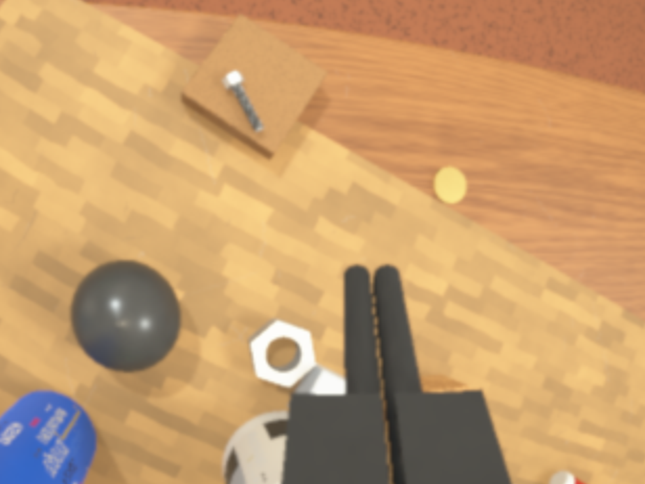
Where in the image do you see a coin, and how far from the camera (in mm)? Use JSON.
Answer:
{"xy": [449, 185], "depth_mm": 332}

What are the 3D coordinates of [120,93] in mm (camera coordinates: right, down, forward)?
(-116, -82, 284)

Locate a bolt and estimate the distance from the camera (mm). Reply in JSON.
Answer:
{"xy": [243, 99], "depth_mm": 274}

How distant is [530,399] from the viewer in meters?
0.35

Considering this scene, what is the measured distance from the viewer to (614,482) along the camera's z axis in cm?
36.8

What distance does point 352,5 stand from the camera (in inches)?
43.53

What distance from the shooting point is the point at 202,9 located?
1.02 meters

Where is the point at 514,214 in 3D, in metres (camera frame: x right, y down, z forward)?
(0.128, -0.017, 0.346)

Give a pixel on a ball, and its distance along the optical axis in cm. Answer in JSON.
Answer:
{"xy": [126, 315], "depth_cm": 23.1}

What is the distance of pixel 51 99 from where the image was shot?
274 mm

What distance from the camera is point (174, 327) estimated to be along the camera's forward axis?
25.1cm

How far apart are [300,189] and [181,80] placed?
0.09 m

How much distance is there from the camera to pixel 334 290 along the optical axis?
0.31 meters

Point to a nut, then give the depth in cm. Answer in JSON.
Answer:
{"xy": [287, 369], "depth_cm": 29.4}

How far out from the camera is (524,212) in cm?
34.9
